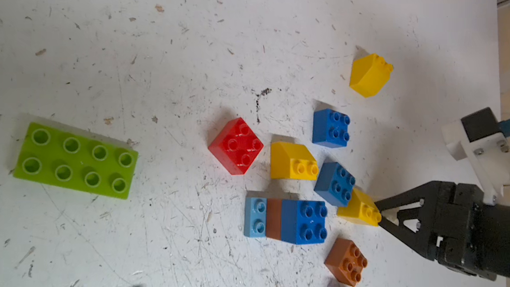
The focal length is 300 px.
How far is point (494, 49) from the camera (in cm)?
60.4
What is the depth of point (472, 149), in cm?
28.6
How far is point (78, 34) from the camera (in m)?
0.197
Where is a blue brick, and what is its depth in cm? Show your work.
Pixel: (331, 124)
Edges: (313, 127), (348, 129)
Size in the image = √((348 - 313)² + (129 - 127)²) = 35 px
Actual size ≈ 3.7 cm
Depth = focal length · actual size / size in the image = 300 · 3.7 / 35 = 31.7 cm
